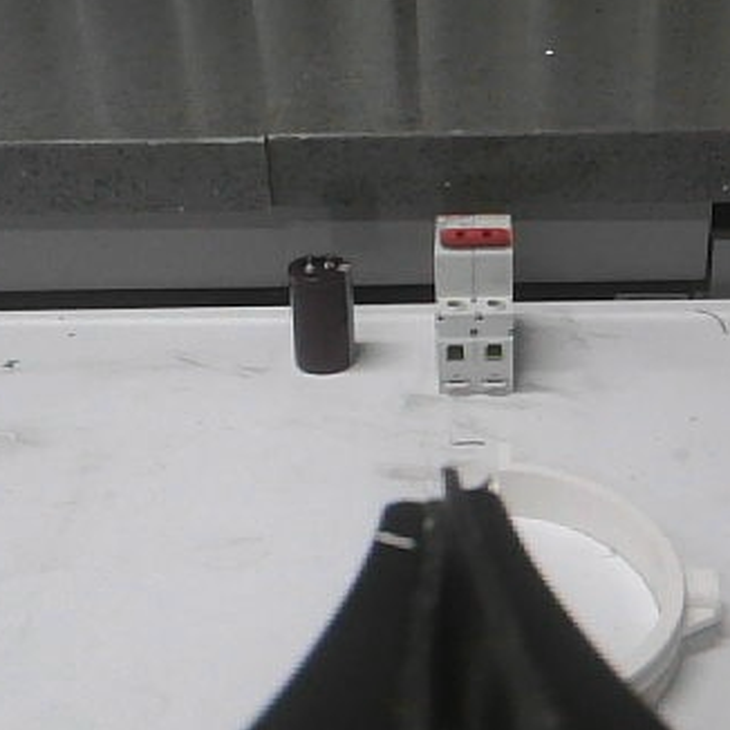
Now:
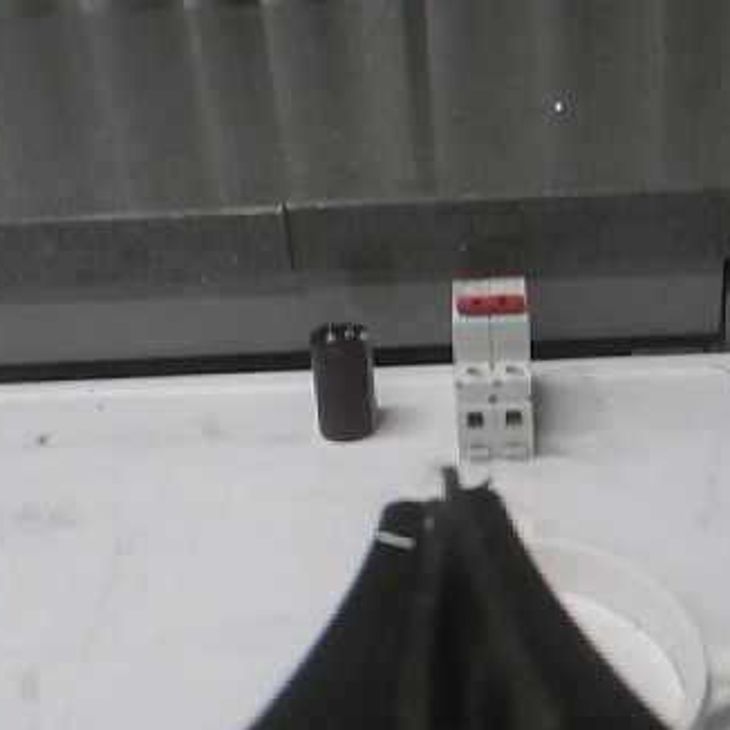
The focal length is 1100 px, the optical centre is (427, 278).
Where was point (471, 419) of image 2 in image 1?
[451, 352]
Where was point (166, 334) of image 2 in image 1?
[142, 265]
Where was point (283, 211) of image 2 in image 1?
[264, 141]
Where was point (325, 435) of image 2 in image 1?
[302, 367]
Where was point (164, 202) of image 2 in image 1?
[143, 127]
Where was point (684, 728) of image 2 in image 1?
[660, 647]
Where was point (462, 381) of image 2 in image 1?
[443, 314]
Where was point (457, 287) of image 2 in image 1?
[441, 222]
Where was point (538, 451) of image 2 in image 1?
[518, 385]
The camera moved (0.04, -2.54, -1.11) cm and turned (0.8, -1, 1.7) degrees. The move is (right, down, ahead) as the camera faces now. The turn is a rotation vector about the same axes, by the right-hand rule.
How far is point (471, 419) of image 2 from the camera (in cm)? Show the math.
Same point in image 1: (451, 352)
Lens distortion: small
Without the rotation = (451, 352) rotated by (-0.8, 1, -1.7) degrees = (473, 366)
Disparity in y = 366 - 419 = -53 px
Pixels from centre = 366 - 278 = 88 px
Depth = (focal length · move down - pixels from centre · move ahead) / disparity = (1100 · (-2.54) - 88 · (-1.11)) / (-53) = (-2794 - (-97.68)) / (-53) = -2696.32 / (-53) = 50.9 cm
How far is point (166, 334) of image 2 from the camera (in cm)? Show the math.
Same point in image 1: (142, 265)
Lens distortion: small
Without the rotation = (142, 265) rotated by (-0.8, 1, -1.7) degrees = (162, 289)
Disparity in y = 289 - 334 = -45 px
Pixels from centre = 289 - 278 = 11 px
Depth = (focal length · move down - pixels from centre · move ahead) / disparity = (1100 · (-2.54) - 11 · (-1.11)) / (-45) = (-2794 - (-12.21)) / (-45) = -2781.79 / (-45) = 61.8 cm
